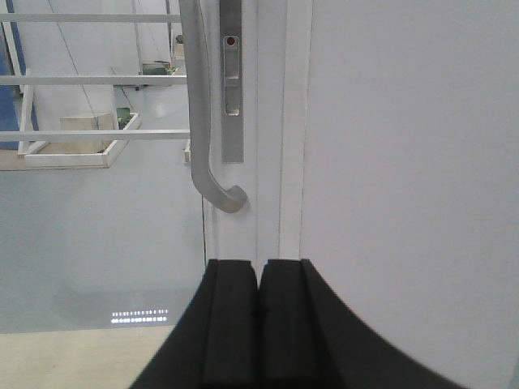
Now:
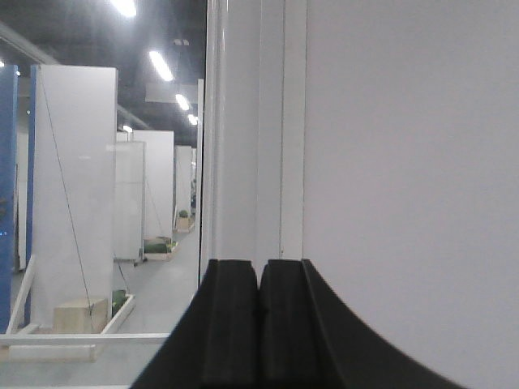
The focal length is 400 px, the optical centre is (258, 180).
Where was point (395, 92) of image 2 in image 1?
out of view
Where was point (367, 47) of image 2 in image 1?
out of view
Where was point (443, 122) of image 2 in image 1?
out of view
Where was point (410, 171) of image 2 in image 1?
out of view
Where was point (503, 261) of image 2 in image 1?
out of view
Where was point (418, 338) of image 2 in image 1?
[453, 14]
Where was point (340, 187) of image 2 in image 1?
out of view
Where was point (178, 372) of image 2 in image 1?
on the gripper
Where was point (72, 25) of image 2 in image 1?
out of view
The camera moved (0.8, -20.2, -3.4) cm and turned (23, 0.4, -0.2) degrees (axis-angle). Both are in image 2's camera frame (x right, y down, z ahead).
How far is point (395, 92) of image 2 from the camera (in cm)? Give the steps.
In image 1: out of view, so can't triangulate
Depth ≈ 53.0 cm
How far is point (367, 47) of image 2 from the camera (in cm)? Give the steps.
In image 1: out of view, so can't triangulate
Depth ≈ 53.2 cm
